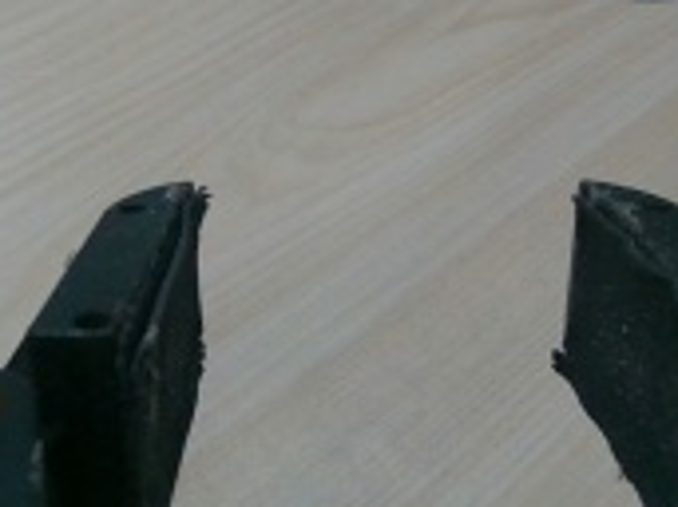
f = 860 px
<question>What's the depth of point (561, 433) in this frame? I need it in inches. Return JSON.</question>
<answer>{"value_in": 8.2}</answer>
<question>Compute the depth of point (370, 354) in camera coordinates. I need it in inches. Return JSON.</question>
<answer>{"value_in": 8.7}</answer>
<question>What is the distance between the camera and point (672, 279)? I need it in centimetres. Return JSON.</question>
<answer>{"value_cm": 8.0}</answer>
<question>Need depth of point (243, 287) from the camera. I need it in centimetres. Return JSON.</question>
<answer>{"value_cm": 23.3}</answer>
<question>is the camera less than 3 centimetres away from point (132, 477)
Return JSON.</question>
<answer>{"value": false}</answer>
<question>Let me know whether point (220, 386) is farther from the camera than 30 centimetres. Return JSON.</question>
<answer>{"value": false}</answer>
